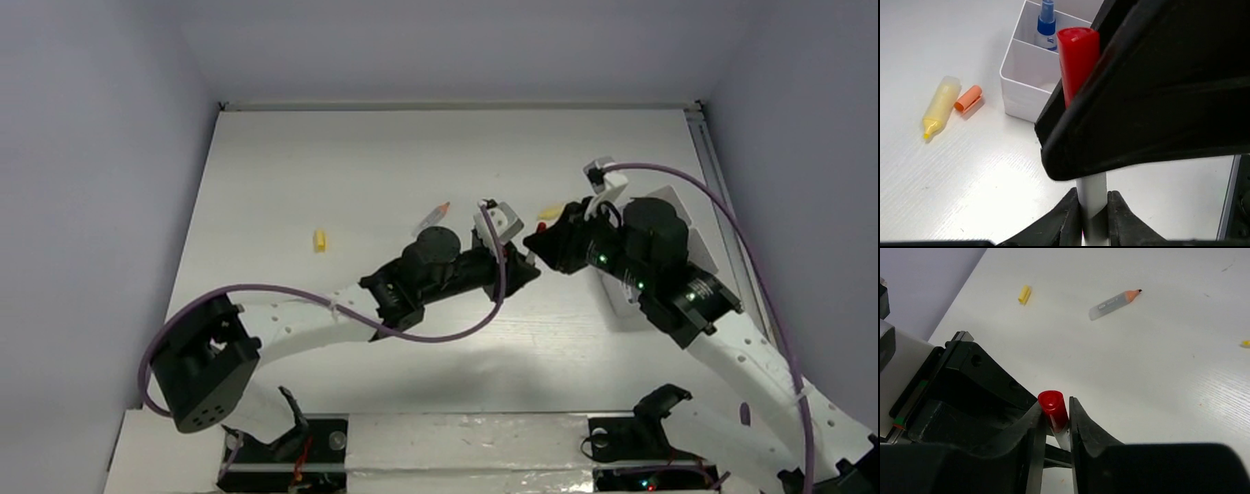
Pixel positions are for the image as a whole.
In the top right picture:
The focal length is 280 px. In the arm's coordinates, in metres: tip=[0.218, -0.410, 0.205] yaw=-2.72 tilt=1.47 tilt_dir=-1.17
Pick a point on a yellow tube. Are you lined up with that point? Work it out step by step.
Yellow tube: at (939, 108)
Where the gripper would land, going straight down: (1095, 194)
Offset right in the image ≈ -0.173 m
Offset up in the image ≈ 0.185 m
Image right, in the arm's axes = (cos(yaw), sin(yaw)) = (cos(-2.72), sin(-2.72)) = (-0.912, -0.409)
Image up, in the arm's axes = (-sin(yaw), cos(yaw)) = (0.409, -0.912)
Move = offset right × image right + offset up × image up = -0.173 × (-0.912, -0.409) + 0.185 × (0.409, -0.912) = (0.233, -0.098) m
Target = tip + move = (0.218, -0.410) + (0.233, -0.098) = (0.451, -0.508) m
Length of the move = √(0.233² + (-0.098)²) = 0.253 m
Lined up (within 0.02 m)? 0.253 ≥ 0.02, so no
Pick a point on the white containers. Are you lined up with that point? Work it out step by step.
White containers: at (1023, 78)
Where the gripper would land, going straight down: (1095, 194)
Offset right in the image ≈ -0.076 m
Offset up in the image ≈ 0.240 m
Image right, in the arm's axes = (cos(yaw), sin(yaw)) = (cos(-2.72), sin(-2.72)) = (-0.912, -0.409)
Image up, in the arm's axes = (-sin(yaw), cos(yaw)) = (0.409, -0.912)
Move = offset right × image right + offset up × image up = -0.076 × (-0.912, -0.409) + 0.240 × (0.409, -0.912) = (0.167, -0.188) m
Target = tip + move = (0.218, -0.410) + (0.167, -0.188) = (0.385, -0.598) m
Length of the move = √(0.167² + (-0.188)²) = 0.251 m
Lined up (within 0.02 m)? 0.251 ≥ 0.02, so no
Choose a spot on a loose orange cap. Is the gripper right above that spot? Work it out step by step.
Loose orange cap: at (968, 99)
Where the gripper would land, going straight down: (1095, 194)
Offset right in the image ≈ -0.140 m
Offset up in the image ≈ 0.201 m
Image right, in the arm's axes = (cos(yaw), sin(yaw)) = (cos(-2.72), sin(-2.72)) = (-0.912, -0.409)
Image up, in the arm's axes = (-sin(yaw), cos(yaw)) = (0.409, -0.912)
Move = offset right × image right + offset up × image up = -0.140 × (-0.912, -0.409) + 0.201 × (0.409, -0.912) = (0.210, -0.126) m
Target = tip + move = (0.218, -0.410) + (0.210, -0.126) = (0.428, -0.536) m
Length of the move = √(0.210² + (-0.126)²) = 0.245 m
Lined up (within 0.02 m)? 0.245 ≥ 0.02, so no
